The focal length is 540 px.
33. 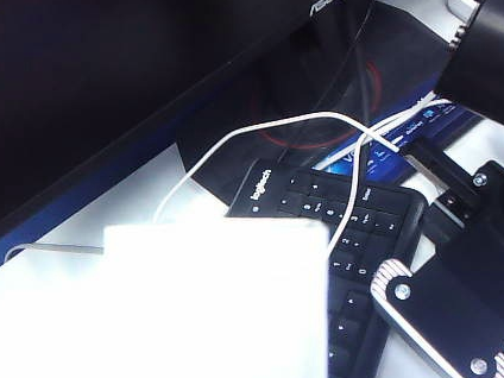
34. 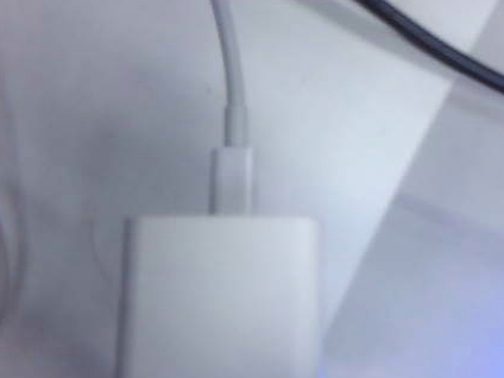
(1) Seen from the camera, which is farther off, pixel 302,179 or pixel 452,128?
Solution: Pixel 452,128 is farther.
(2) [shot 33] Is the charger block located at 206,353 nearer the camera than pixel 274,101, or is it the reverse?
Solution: That would be the charger block located at 206,353.
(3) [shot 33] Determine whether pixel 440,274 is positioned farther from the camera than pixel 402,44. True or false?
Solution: false
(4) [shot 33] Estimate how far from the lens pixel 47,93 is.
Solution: 30.2 cm.
